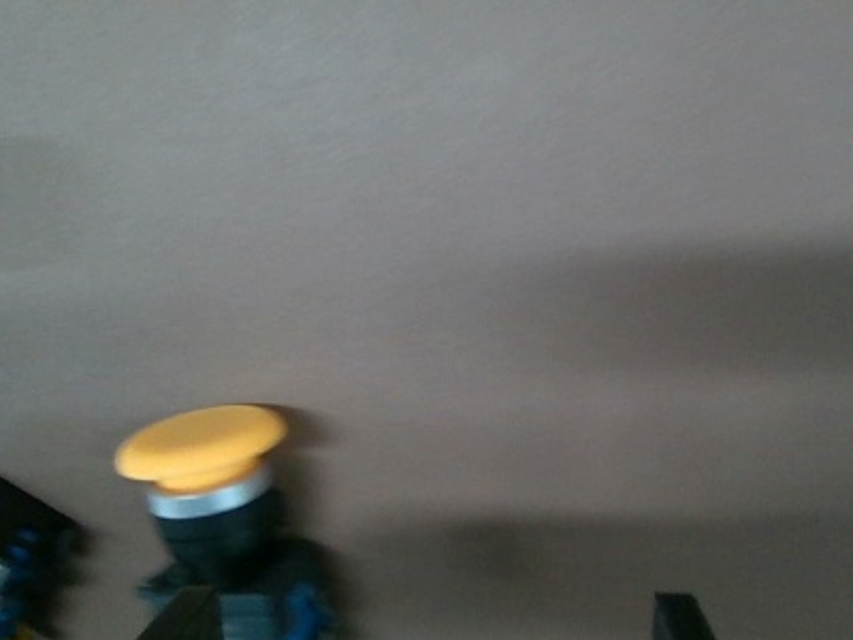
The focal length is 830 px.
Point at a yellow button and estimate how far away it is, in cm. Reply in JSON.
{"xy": [190, 453], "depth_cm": 19.4}
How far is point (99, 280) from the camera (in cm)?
22.2
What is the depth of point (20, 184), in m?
0.22
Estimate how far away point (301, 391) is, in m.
0.22
